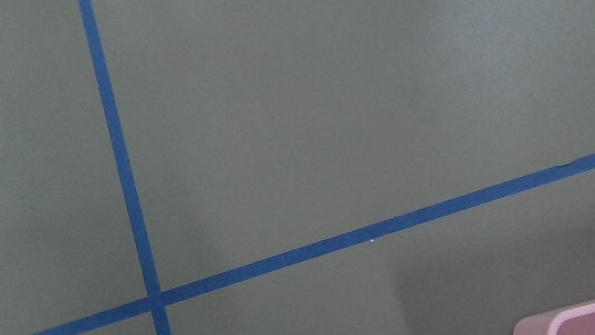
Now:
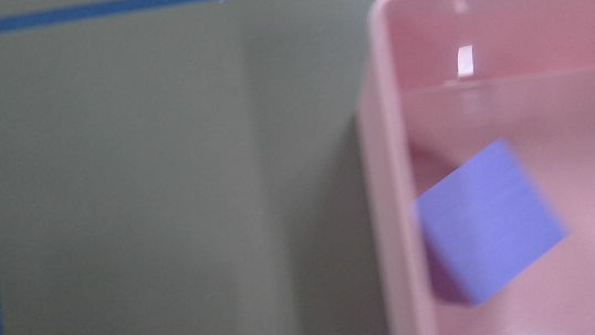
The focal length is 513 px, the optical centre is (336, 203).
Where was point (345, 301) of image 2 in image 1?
out of view
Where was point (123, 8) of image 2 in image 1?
[285, 259]
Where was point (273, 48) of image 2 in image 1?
[422, 281]
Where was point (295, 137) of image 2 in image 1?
out of view
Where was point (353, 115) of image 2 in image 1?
out of view
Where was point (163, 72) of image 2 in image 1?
[327, 317]
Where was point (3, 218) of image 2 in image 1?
out of view
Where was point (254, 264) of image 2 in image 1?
out of view
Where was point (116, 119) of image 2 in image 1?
out of view
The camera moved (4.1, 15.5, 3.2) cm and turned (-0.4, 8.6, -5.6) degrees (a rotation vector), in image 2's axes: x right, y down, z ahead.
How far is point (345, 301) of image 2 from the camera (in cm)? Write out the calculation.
In image 1: out of view, so can't triangulate
Depth by eye ≈ 31.1 cm
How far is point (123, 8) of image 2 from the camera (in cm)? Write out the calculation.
In image 1: (285, 259)
Lens distortion: small
Without the rotation = (285, 259) rotated by (0.4, -8.6, 5.6) degrees = (200, 248)
Shift in y = 248 − 8 = 240 px
Pixels from centre = 248 − 203 = 45 px
Depth = (focal length × move down − pixels from centre × move ahead) / shift = (513 × 15.5 − 45 × 3.2) / 240 = (7951.5 − 144) / 240 = 7807.5 / 240 = 32.5 cm
